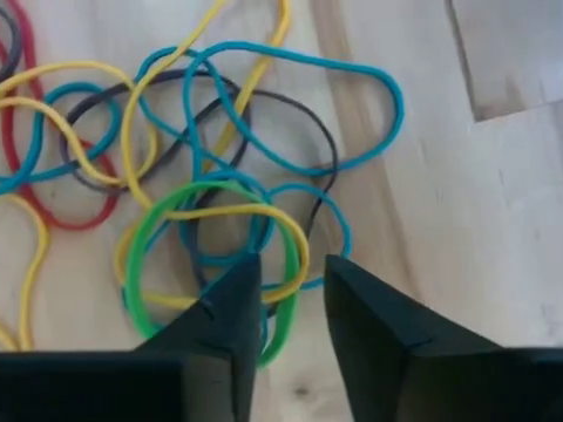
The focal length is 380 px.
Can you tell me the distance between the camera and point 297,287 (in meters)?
0.12

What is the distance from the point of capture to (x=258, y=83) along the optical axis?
0.412ft

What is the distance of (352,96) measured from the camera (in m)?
0.13

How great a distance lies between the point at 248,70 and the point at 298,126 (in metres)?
0.03

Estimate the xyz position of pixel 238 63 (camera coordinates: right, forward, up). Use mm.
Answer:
(-14, 125, 49)

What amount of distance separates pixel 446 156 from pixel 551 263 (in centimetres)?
5.0

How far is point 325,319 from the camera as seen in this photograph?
129 mm

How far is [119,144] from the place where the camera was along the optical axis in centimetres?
12.5

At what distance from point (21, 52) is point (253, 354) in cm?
12.3

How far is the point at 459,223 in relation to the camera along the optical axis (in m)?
0.13

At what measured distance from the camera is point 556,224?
0.13 m

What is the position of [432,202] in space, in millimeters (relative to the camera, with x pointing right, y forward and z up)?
(50, 129, 3)

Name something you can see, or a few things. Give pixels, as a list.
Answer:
- green band (130, 276)

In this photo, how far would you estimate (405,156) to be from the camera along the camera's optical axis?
12.8 centimetres

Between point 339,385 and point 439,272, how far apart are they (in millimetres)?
51
